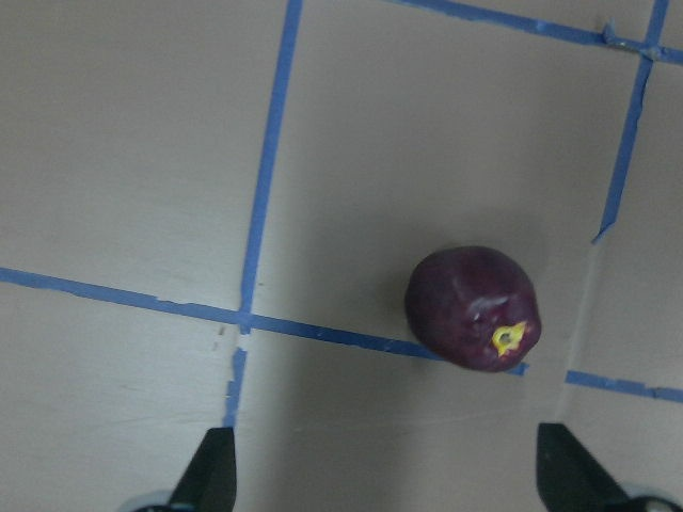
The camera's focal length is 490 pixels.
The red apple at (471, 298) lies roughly 14.2 centimetres from the fingertips.
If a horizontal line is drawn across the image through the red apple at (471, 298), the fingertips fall below it.
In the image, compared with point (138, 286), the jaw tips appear lower.
